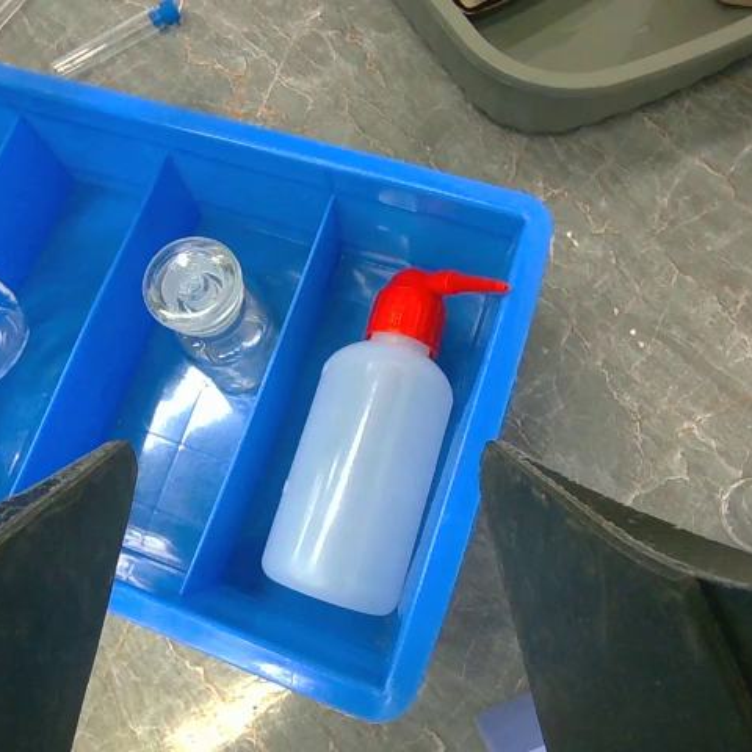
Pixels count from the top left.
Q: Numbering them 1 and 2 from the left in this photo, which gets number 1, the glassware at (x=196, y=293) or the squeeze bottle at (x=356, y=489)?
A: The glassware.
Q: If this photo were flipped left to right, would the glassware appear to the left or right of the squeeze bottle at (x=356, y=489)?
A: Right.
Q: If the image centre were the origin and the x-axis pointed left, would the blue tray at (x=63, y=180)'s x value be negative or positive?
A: Positive.
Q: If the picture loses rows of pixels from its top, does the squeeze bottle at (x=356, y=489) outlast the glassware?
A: Yes.
